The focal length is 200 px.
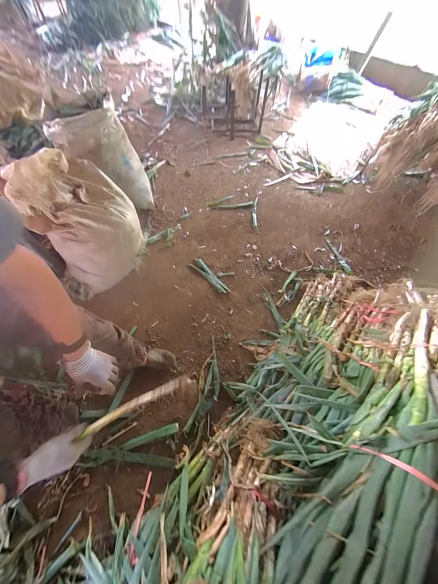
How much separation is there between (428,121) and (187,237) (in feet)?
6.91

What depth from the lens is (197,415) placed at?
40.55 inches

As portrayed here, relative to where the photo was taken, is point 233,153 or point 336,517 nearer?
point 336,517

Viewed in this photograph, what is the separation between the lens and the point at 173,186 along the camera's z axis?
1.83 m

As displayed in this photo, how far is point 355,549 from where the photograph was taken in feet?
1.44

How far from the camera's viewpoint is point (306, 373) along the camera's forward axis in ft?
3.02

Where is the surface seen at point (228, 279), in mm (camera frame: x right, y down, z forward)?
(68, -89, 1435)

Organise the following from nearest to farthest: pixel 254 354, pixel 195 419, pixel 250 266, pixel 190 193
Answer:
pixel 195 419
pixel 254 354
pixel 250 266
pixel 190 193

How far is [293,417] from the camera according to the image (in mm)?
839

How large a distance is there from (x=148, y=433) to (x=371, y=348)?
1.10 m

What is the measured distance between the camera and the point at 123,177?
1.47 meters

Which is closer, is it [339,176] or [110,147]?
[110,147]

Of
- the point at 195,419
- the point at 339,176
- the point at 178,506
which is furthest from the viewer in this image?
the point at 339,176

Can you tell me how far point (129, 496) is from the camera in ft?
2.97

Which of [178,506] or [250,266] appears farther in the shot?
[250,266]

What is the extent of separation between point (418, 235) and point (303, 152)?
4.513ft

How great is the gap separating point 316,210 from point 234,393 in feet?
5.44

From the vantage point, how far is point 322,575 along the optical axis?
42.9cm

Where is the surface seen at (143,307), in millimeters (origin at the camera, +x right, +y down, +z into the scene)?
(-488, 98, 1308)

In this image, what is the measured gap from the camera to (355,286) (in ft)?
4.77

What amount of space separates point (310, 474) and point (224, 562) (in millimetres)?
326

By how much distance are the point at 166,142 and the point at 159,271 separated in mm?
1536

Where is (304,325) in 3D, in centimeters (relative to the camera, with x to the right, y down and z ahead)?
(49.8, 19.7, 119.4)
